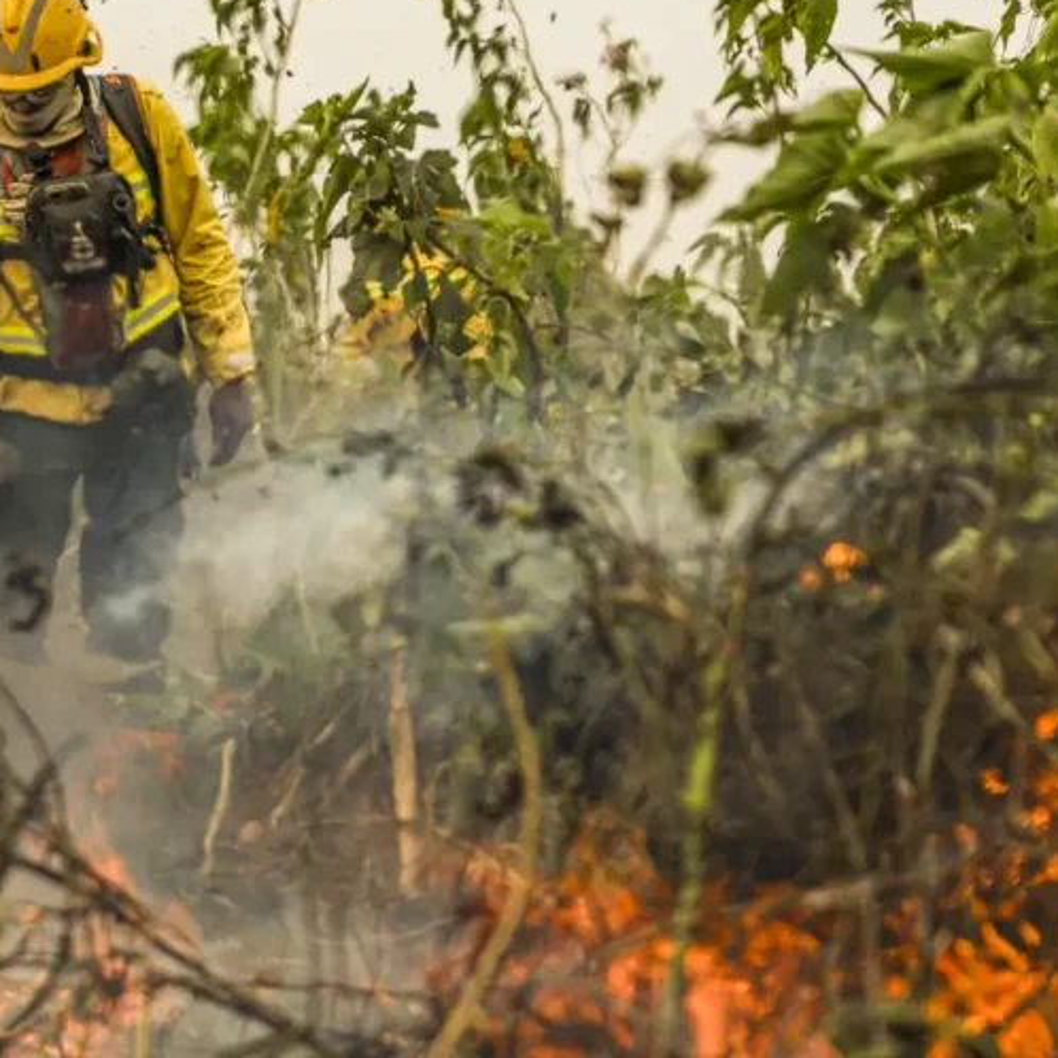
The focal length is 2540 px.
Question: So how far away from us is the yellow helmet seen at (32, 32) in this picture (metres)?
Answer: 4.786

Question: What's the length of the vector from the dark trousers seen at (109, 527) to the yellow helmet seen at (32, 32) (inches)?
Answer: 52.3

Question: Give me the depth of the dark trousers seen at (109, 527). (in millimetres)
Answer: 3902

